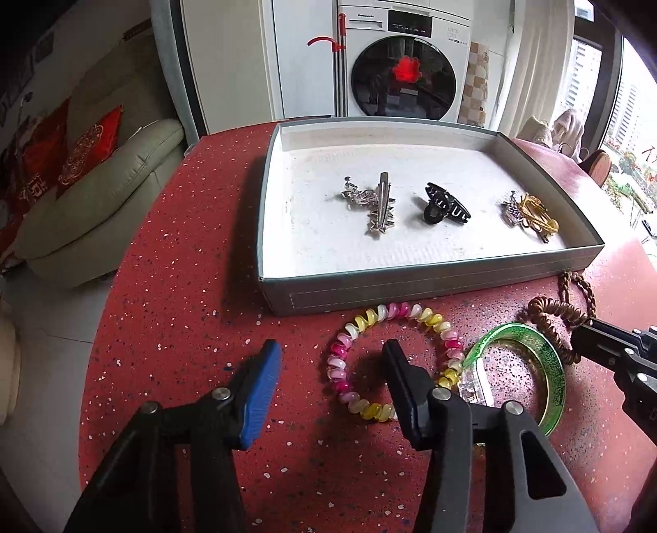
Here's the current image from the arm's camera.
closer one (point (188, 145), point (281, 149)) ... point (281, 149)
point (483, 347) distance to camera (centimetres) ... 11
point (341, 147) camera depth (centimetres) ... 25
